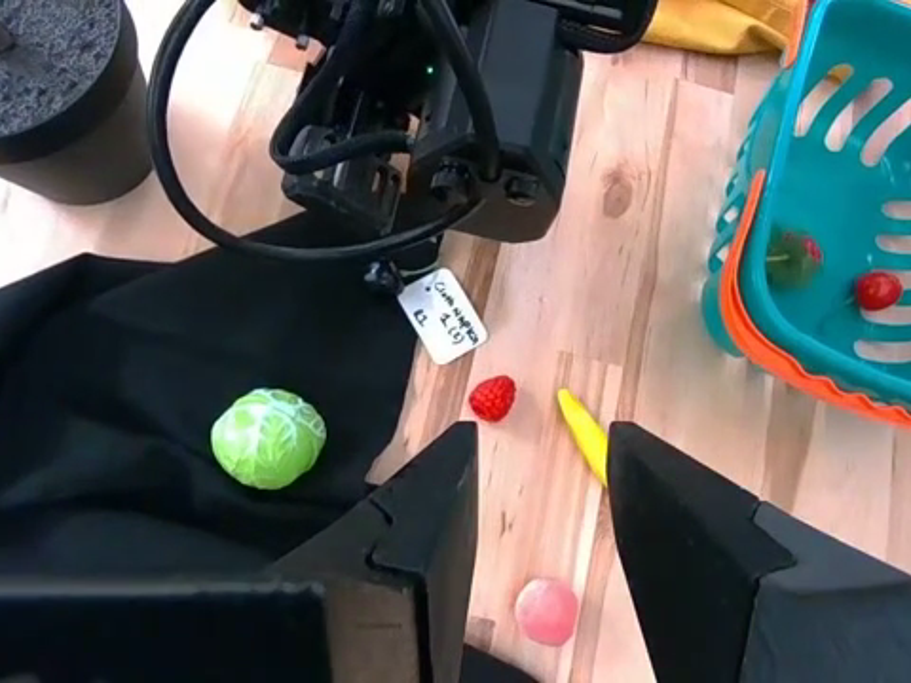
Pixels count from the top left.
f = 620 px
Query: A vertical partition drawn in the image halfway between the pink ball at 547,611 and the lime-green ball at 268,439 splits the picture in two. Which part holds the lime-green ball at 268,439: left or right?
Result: left
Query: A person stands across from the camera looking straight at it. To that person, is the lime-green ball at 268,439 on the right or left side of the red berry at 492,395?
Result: right
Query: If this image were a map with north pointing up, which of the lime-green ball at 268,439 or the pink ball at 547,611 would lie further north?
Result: the lime-green ball
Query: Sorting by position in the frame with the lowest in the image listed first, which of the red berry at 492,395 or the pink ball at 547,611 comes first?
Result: the pink ball
